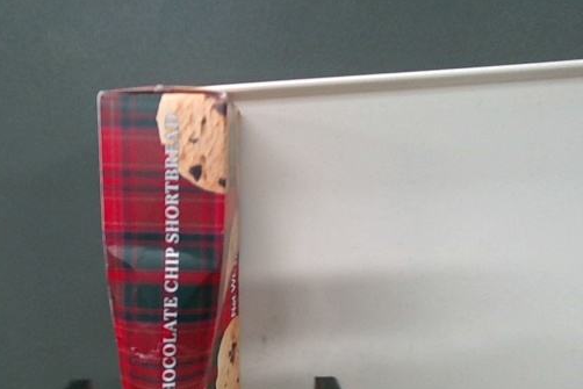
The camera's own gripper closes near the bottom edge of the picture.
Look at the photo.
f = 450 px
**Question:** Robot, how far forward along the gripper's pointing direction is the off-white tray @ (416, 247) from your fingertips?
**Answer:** 6.7 centimeters in the pointing direction.

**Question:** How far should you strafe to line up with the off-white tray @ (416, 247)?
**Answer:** 10.4 centimeters right, more or less.

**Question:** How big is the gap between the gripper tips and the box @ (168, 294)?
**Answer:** The gap is 5.5 centimeters.

